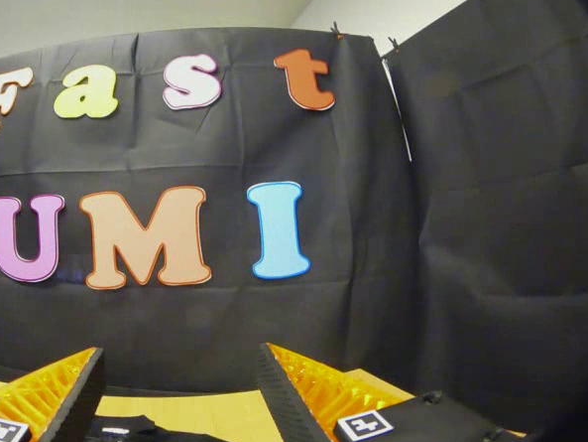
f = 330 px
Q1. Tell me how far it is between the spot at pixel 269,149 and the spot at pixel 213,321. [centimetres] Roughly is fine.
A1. 59cm

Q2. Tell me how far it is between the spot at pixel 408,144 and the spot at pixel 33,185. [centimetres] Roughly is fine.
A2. 135cm

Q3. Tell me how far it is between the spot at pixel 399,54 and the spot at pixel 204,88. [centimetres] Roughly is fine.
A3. 94cm

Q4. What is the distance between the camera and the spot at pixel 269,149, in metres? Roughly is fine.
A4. 0.99m

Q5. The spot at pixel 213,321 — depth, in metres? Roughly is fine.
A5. 0.84m

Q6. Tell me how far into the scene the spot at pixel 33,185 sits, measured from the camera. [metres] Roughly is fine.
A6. 0.74m

